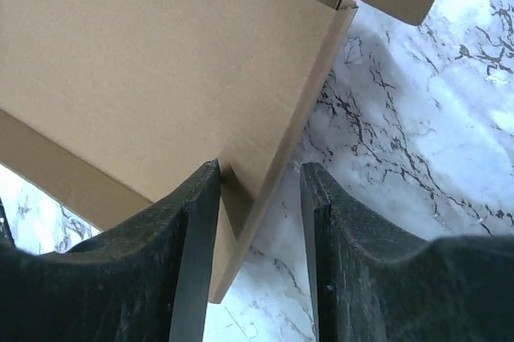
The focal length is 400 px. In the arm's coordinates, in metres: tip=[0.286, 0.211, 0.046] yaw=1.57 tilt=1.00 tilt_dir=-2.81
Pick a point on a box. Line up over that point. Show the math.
Box: at (154, 26)
Spot straight below the gripper: (260, 169)
Error right in the image ≈ -0.047 m
Error up in the image ≈ 0.059 m
Image right, in the arm's axes = (cos(yaw), sin(yaw)) = (cos(1.57), sin(1.57)) = (0.001, 1.000)
Image up, in the arm's axes = (-sin(yaw), cos(yaw)) = (-1.000, 0.001)
Move = error right × image right + error up × image up = -0.047 × (0.001, 1.000) + 0.059 × (-1.000, 0.001) = (-0.059, -0.047) m
New position = tip + move = (0.286, 0.211) + (-0.059, -0.047) = (0.227, 0.164) m
Length of the move = √((-0.059)² + (-0.047)²) = 0.075 m
Already lined up (within 0.02 m)? 0.075 ≥ 0.02, so no
